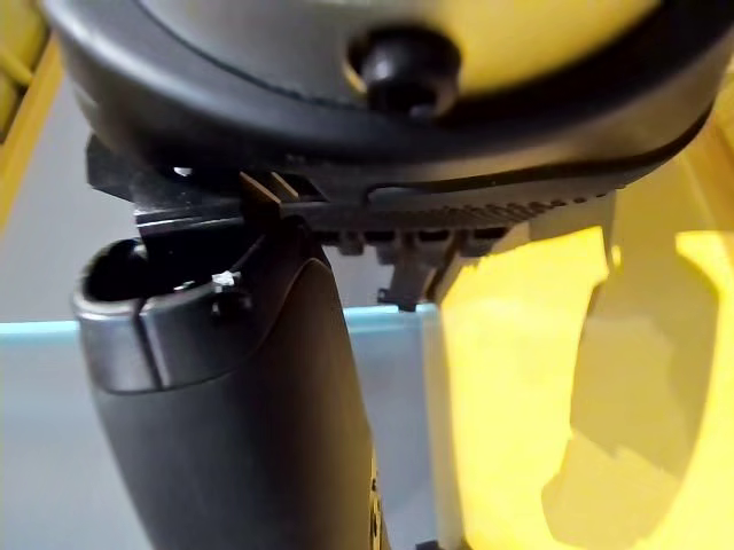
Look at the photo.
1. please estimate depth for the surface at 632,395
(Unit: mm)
101
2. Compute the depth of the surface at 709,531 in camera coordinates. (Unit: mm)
85
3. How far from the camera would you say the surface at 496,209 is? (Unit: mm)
64
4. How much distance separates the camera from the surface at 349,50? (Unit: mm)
48
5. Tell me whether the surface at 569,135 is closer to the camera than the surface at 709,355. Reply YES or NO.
YES.
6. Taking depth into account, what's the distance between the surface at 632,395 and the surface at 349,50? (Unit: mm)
114
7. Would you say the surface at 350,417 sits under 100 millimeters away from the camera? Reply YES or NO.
YES.
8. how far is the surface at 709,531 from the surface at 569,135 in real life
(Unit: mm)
107
